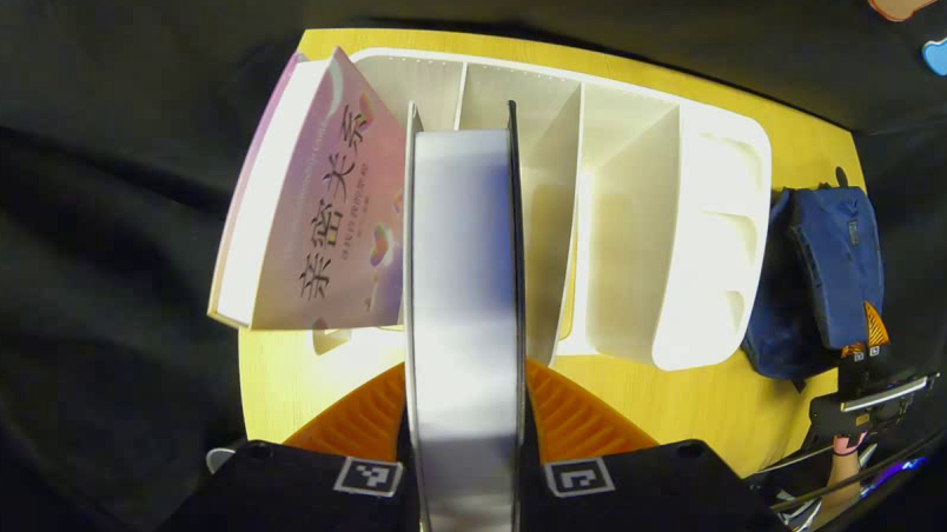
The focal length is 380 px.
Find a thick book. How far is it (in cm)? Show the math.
Location: (464, 323)
Opposite edges: (406, 341), (524, 337)
Span in the image = sqrt((524 - 406)^2 + (341 - 337)^2) = 118 px
Actual span: about 3.5 cm
Depth = focal length * actual span / span in the image = 380 * 3.5 / 118 = 11.3 cm
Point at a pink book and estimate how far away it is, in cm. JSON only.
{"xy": [325, 221], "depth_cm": 17.4}
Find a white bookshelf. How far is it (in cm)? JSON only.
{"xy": [649, 238], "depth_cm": 27.7}
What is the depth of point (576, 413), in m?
0.10
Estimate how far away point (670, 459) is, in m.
0.06
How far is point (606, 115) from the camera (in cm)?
27.7
